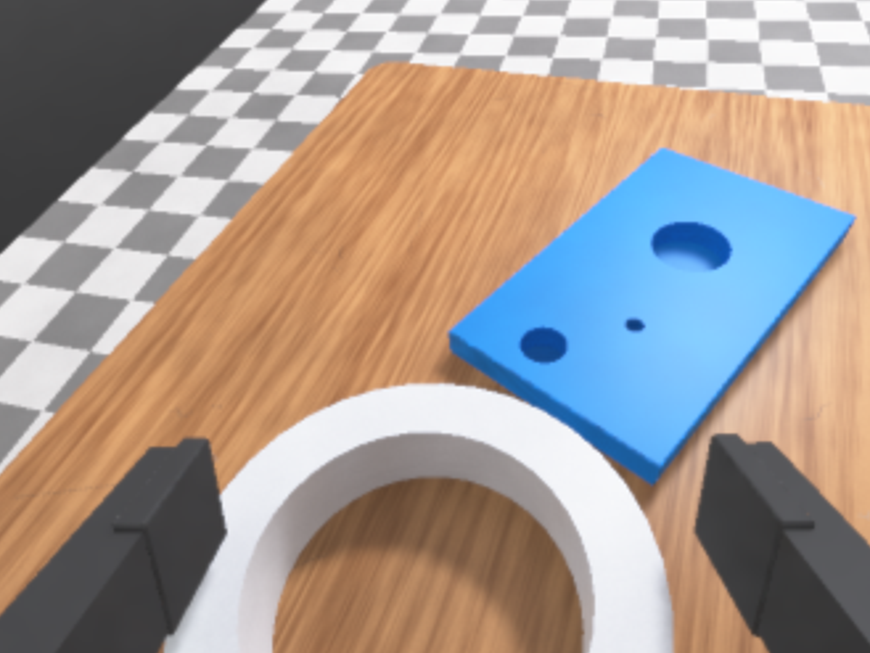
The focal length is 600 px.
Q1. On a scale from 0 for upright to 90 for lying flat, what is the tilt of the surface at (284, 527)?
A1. Around 1°

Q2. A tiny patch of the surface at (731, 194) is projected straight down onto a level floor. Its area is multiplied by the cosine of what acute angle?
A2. Around 0°

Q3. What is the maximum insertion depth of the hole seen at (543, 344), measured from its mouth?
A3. Around 0.9 centimetres

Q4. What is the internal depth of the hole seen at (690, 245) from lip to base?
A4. Around 0.9 centimetres

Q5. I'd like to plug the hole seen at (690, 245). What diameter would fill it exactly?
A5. Around 2.6 centimetres

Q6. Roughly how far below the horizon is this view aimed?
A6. Around 48°

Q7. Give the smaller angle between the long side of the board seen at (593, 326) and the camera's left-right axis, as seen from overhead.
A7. Around 46°

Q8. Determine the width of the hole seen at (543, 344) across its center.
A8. Around 1.5 centimetres

